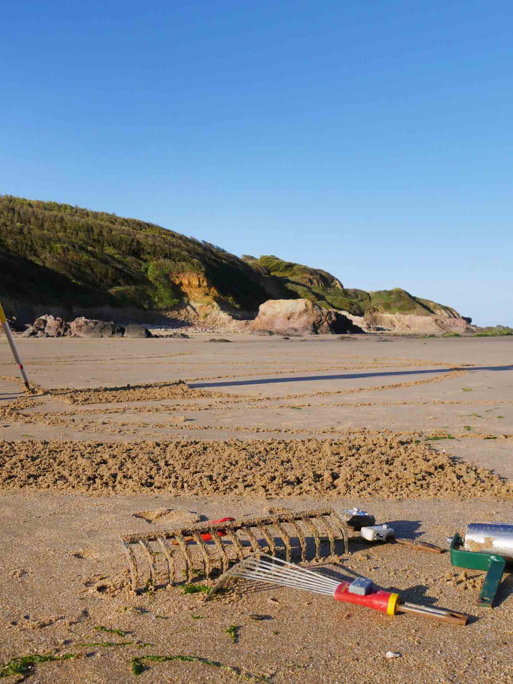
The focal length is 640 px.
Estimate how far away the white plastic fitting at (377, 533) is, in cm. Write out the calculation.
Opposite edges: (360, 536), (394, 531)
Real size ≈ 12.3 cm
Apparent size = √((394 − 360)² + (536 − 531)²) = 34 px
Distance from the camera = focal length × real size / apparent size = 640 × 12.3 / 34 = 231.5 cm
